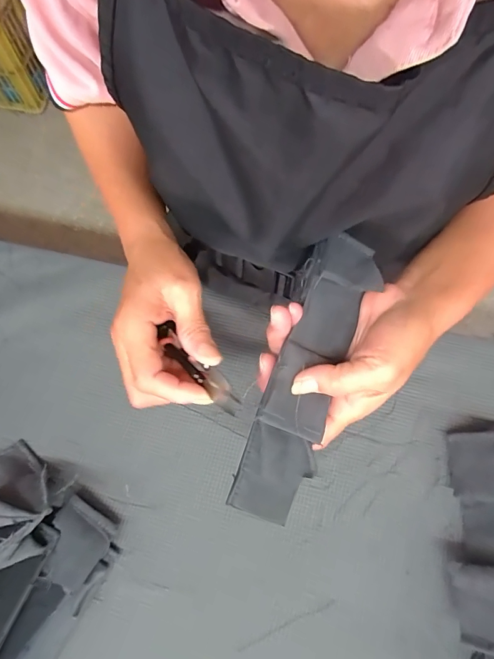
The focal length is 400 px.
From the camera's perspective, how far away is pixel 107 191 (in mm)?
321

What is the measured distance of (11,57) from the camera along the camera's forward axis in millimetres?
1377

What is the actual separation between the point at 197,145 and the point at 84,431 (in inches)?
10.87

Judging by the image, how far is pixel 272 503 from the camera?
0.24 meters

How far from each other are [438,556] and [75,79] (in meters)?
0.47

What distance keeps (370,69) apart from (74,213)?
1.41 m

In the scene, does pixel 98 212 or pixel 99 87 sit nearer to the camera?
pixel 99 87

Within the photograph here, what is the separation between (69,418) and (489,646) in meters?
0.37

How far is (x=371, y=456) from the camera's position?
349mm

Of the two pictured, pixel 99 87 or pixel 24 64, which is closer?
pixel 99 87

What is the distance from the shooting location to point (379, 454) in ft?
1.15

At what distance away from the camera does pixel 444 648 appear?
301 millimetres

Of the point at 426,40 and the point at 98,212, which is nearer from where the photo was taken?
the point at 426,40

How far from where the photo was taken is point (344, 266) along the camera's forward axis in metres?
0.27

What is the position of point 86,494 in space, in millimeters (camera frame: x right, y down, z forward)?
(-135, 138, 340)

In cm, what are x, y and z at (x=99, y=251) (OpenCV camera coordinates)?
(-50.3, -26.6, 138.4)

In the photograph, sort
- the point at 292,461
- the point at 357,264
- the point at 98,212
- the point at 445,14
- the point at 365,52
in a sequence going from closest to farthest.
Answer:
the point at 445,14
the point at 365,52
the point at 292,461
the point at 357,264
the point at 98,212

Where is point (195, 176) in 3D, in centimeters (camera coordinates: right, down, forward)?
(-3.1, -9.3, 24.6)

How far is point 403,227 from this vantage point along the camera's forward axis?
0.801ft

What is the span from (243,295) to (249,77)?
236mm

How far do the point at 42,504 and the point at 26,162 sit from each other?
1575mm

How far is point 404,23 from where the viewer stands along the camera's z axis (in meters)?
0.15

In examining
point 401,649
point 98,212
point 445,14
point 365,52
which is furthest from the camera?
point 98,212
